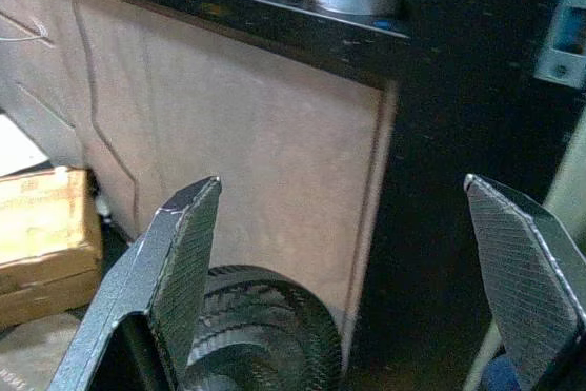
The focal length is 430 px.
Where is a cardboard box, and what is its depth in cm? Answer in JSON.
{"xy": [23, 238], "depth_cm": 97.4}
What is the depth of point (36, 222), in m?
1.015
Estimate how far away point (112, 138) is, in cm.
104.5
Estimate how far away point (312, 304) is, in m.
0.485
